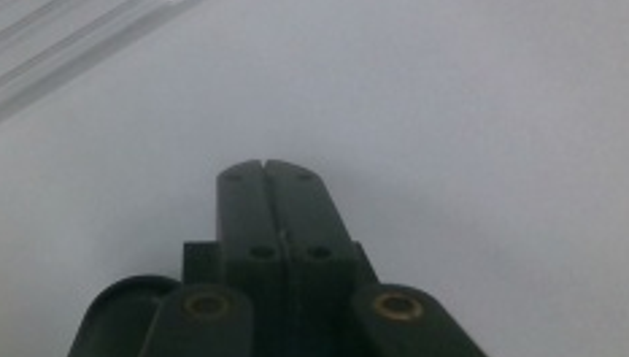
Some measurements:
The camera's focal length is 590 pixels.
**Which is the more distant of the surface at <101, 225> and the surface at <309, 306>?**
the surface at <101, 225>

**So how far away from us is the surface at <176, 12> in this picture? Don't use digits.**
five inches

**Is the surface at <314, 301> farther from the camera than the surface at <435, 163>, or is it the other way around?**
the surface at <435, 163>

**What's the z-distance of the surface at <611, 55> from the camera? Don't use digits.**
five inches

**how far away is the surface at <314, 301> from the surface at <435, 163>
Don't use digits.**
two inches

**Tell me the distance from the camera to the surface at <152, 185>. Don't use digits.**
four inches

